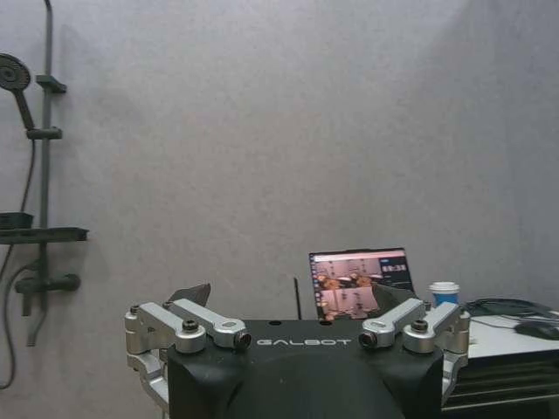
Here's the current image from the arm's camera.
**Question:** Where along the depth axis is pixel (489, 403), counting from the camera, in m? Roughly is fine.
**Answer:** approx. 0.81 m

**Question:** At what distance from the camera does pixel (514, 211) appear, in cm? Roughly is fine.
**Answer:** approx. 140 cm

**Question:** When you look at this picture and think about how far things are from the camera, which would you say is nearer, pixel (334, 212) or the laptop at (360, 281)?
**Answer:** the laptop at (360, 281)

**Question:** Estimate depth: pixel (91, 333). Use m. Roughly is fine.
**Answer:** approx. 1.18 m

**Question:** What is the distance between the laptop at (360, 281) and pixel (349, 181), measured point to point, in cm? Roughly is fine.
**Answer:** approx. 42 cm

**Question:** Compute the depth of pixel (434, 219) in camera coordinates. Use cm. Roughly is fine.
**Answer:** approx. 136 cm

